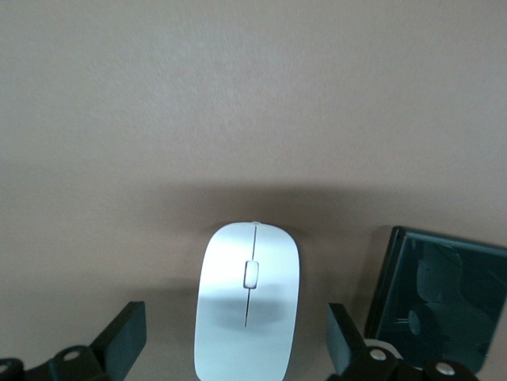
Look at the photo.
Query: Quick one: gripper-relative move to the white mouse at (249, 313), all three components?
Result: Roughly 6 millimetres right, 8 millimetres down and 13 millimetres forward.
